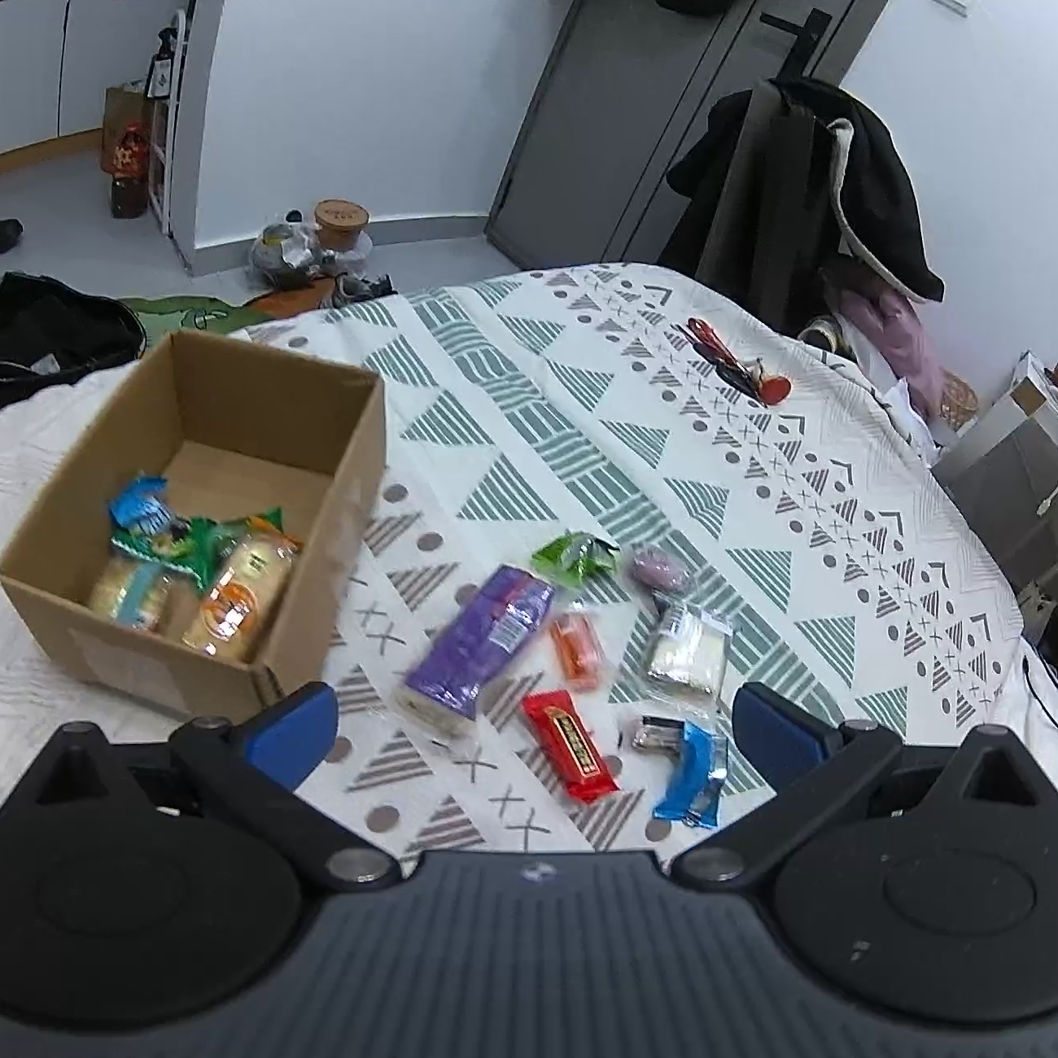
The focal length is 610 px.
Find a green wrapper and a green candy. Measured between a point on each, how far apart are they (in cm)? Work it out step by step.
Green wrapper: pixel (193, 544), depth ≈ 33.4 cm
Green candy: pixel (574, 558), depth ≈ 41.0 cm
Offset across the image ≈ 23.9 cm
Depth offset = 41.0 - 33.4 = 7.6 cm
Total distance = √(offset across the image² + depth offset²) = √(23.9² + 7.6²) = 25.1 cm
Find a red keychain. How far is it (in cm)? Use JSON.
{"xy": [737, 370], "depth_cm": 69.5}
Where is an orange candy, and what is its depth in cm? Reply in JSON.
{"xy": [576, 651], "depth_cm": 37.2}
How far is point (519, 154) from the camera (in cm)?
154.7
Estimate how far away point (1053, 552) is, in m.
0.756
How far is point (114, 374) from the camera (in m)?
0.399
